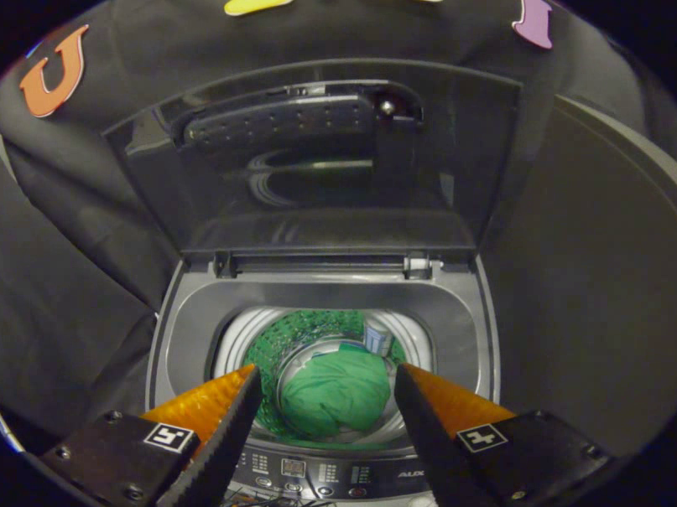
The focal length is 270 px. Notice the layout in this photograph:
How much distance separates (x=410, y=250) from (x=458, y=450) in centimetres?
24.3

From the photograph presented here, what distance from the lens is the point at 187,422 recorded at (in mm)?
74

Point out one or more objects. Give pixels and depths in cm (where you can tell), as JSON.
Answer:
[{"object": "dark translucent lid", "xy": [325, 161], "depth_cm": 20.8}, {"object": "grey top-loading washing machine", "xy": [325, 295], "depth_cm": 31.6}, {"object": "control panel", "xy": [325, 471]}]

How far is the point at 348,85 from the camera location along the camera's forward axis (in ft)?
0.513

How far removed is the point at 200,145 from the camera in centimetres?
18.9

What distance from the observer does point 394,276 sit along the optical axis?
306 mm

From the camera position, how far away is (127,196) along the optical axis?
55.3 cm

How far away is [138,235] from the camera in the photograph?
2.268ft

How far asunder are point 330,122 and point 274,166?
2.55 inches

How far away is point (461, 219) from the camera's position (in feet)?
0.806

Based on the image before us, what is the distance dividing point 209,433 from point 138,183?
0.275 metres

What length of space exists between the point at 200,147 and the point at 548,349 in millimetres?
365

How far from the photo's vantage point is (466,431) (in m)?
0.067

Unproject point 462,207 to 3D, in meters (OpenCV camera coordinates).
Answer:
(0.117, -0.051, 0.234)

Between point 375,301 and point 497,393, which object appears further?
point 375,301

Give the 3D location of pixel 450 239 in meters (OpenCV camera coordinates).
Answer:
(0.117, -0.018, 0.267)

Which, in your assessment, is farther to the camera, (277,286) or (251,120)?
(277,286)

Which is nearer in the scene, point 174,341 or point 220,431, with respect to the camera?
point 220,431
